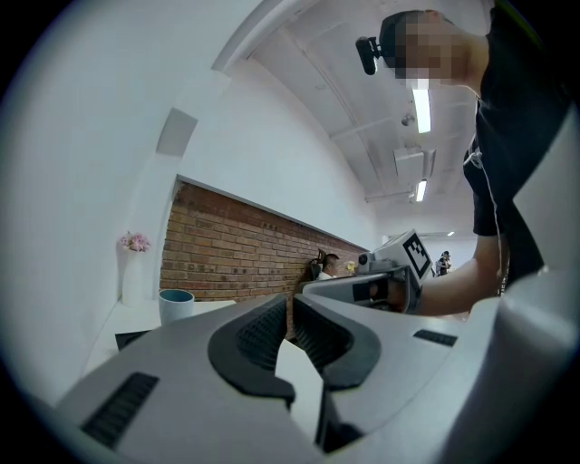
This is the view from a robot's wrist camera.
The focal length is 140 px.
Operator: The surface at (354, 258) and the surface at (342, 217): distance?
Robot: 4.0 feet
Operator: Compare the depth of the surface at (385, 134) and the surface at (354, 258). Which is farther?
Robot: the surface at (354, 258)
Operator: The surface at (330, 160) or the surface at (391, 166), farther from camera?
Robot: the surface at (391, 166)
